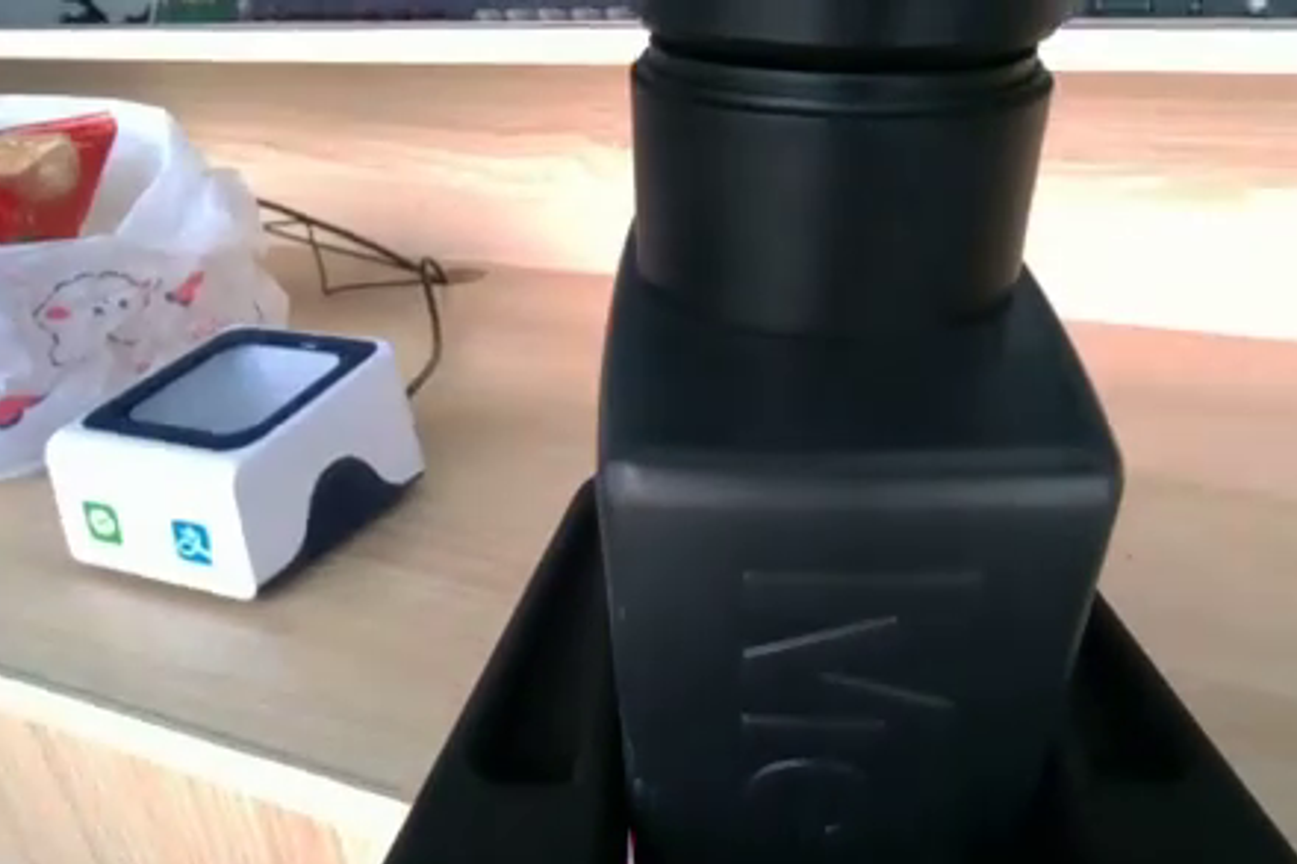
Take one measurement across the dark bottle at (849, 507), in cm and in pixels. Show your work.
True size ≈ 3.4 cm
Edges: (602, 507), (1115, 507)
Apparent size = 1115 - 602 = 513 px
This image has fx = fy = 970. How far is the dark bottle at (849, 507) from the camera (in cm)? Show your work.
Depth = focal length × true size / apparent size = 970 × 3.4 / 513 = 6.4 cm
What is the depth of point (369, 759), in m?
0.297
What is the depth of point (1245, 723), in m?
0.298
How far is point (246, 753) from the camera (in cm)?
30.1
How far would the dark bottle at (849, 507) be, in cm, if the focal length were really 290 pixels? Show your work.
Depth = focal length × true size / apparent size = 290 × 3.4 / 513 = 1.9 cm
